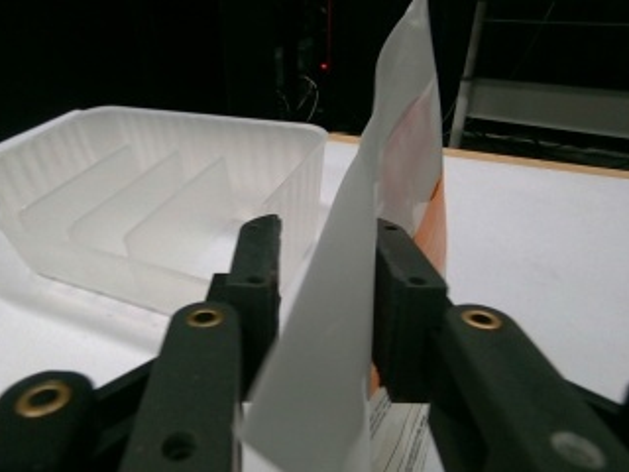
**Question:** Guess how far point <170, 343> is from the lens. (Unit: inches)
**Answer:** The estimated depth of point <170, 343> from the camera is 2.5 inches.

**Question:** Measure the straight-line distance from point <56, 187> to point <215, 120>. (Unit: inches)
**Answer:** The vector from point <56, 187> to point <215, 120> has a length of 5.8 inches.

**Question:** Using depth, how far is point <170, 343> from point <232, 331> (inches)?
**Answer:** Between point <170, 343> and point <232, 331>, the distance is 0.4 inches.

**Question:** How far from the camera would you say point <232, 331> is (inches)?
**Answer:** The depth at point <232, 331> is 2.7 inches.

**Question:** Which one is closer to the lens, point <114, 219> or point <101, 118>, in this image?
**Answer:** When point <114, 219> and point <101, 118> are compared by distance to the camera, the closer is point <114, 219>.

